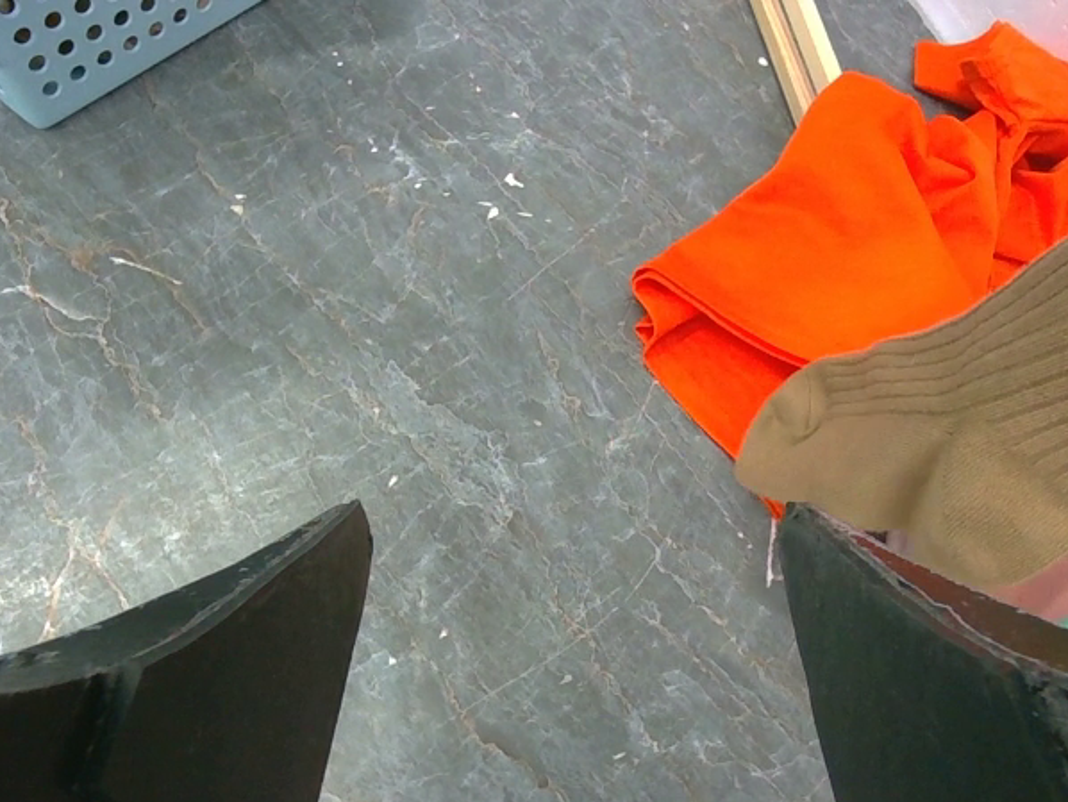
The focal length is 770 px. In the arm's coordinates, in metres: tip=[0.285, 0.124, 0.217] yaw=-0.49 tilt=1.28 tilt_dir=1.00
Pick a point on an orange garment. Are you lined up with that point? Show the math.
Orange garment: pixel (904, 209)
Spot straight below the gripper: (463, 642)
Offset right in the picture ≈ 0.213 m
Offset up in the picture ≈ 0.219 m
Picture right, in the arm's axes = (cos(yaw), sin(yaw)) = (cos(-0.49), sin(-0.49)) = (0.882, -0.471)
Picture up, in the arm's axes = (-sin(yaw), cos(yaw)) = (0.471, 0.882)
Move = offset right * picture right + offset up * picture up = 0.213 * (0.882, -0.471) + 0.219 * (0.471, 0.882) = (0.291, 0.093) m
New position = tip + move = (0.285, 0.124) + (0.291, 0.093) = (0.576, 0.217) m
Distance to move = sqrt(0.291^2 + 0.093^2) = 0.305 m
Lined up (within 0.02 m)? 0.305 >= 0.02, so no
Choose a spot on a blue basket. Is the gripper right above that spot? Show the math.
Blue basket: pixel (52, 52)
Spot straight below the gripper: (463, 642)
Offset right in the picture ≈ -0.203 m
Offset up in the picture ≈ 0.247 m
Picture right, in the arm's axes = (cos(yaw), sin(yaw)) = (cos(-0.49), sin(-0.49)) = (0.882, -0.471)
Picture up, in the arm's axes = (-sin(yaw), cos(yaw)) = (0.471, 0.882)
Move = offset right * picture right + offset up * picture up = -0.203 * (0.882, -0.471) + 0.247 * (0.471, 0.882) = (-0.063, 0.313) m
New position = tip + move = (0.285, 0.124) + (-0.063, 0.313) = (0.222, 0.437) m
Distance to move = sqrt((-0.063)^2 + 0.313^2) = 0.319 m
Lined up (within 0.02 m)? 0.319 >= 0.02, so no
